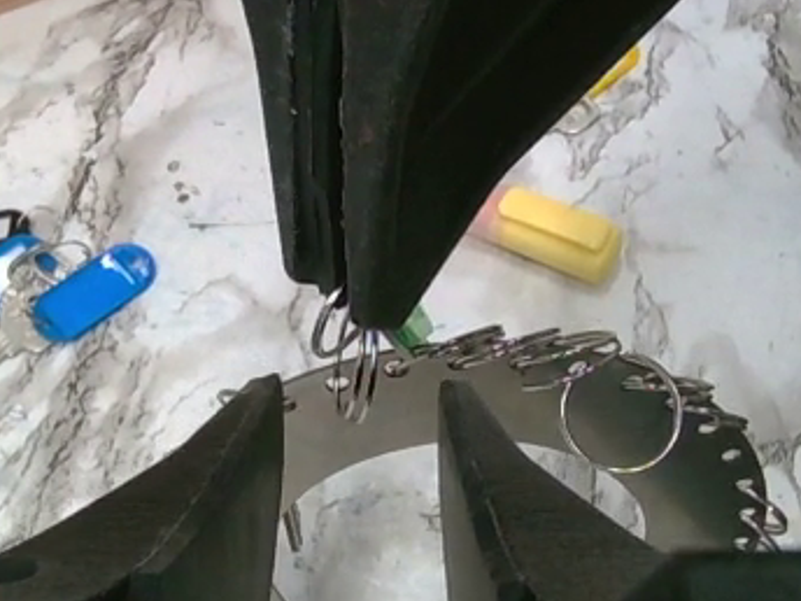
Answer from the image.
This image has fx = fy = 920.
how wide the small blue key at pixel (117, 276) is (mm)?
22 mm.
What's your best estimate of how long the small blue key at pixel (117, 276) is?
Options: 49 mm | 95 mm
49 mm
